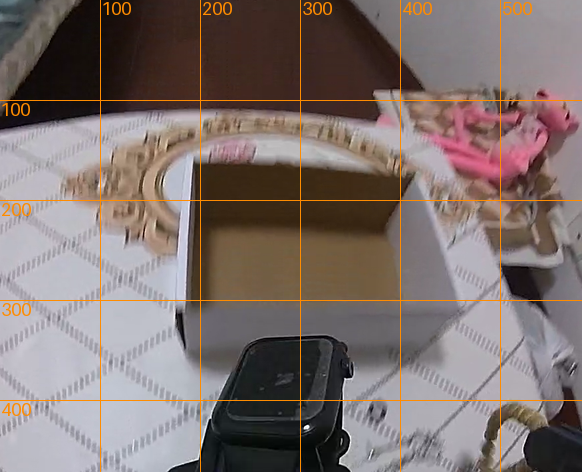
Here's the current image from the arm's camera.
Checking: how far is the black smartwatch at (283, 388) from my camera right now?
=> 3.9 in
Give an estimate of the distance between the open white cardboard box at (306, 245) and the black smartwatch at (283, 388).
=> 9.4 in
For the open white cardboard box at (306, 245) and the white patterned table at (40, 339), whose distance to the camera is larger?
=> the open white cardboard box
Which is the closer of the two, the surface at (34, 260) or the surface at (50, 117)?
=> the surface at (34, 260)
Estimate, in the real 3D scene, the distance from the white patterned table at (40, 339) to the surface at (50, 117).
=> 42.5 in
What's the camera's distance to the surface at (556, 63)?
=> 29.9 in
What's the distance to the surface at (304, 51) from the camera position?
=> 59.0 in
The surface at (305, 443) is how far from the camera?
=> 3.4 in
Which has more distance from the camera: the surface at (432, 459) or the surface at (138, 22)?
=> the surface at (138, 22)
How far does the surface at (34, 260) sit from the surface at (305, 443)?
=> 11.4 in
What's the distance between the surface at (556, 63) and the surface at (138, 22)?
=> 60.7 in
